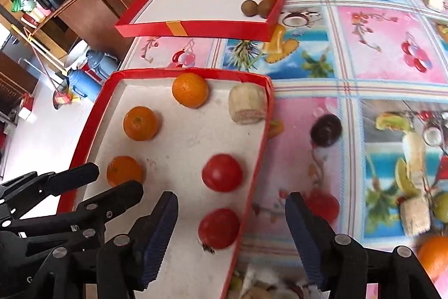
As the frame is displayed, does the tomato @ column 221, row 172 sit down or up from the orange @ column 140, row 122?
down
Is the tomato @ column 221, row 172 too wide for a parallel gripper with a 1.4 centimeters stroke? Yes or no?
yes
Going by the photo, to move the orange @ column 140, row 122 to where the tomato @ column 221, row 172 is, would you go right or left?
right
